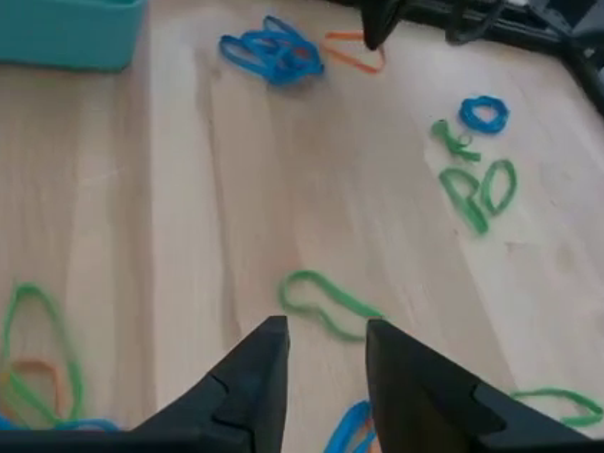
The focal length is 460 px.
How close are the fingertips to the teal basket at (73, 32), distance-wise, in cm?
29.1
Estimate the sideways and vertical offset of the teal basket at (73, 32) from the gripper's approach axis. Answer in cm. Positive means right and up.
[-15.0, 8.7]
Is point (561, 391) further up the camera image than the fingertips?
no
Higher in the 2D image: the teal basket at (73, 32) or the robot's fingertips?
the teal basket at (73, 32)
